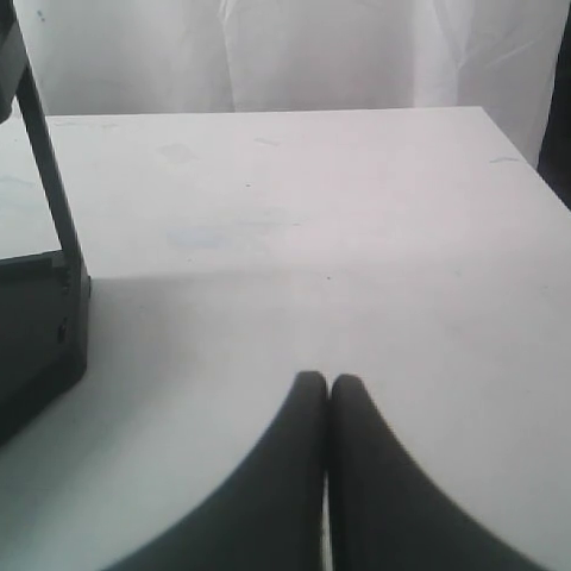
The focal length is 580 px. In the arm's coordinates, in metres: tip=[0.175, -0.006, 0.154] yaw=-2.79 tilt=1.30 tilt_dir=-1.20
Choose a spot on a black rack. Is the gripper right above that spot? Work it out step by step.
Black rack: at (16, 320)
Where the gripper would land: below the image
Offset right in the image ≈ -0.201 m
Offset up in the image ≈ 0.202 m
Image right, in the arm's axes = (cos(yaw), sin(yaw)) = (cos(-2.79), sin(-2.79)) = (-0.939, -0.344)
Image up, in the arm's axes = (-sin(yaw), cos(yaw)) = (0.344, -0.939)
Move = offset right · image right + offset up · image up = -0.201 · (-0.939, -0.344) + 0.202 · (0.344, -0.939) = (0.258, -0.121) m
Goal = tip + move = (0.175, -0.006) + (0.258, -0.121) = (0.433, -0.127) m
Length of the move = √(0.258² + (-0.121)²) = 0.285 m
Lined up (within 0.02 m)? 0.285 ≥ 0.02, so no
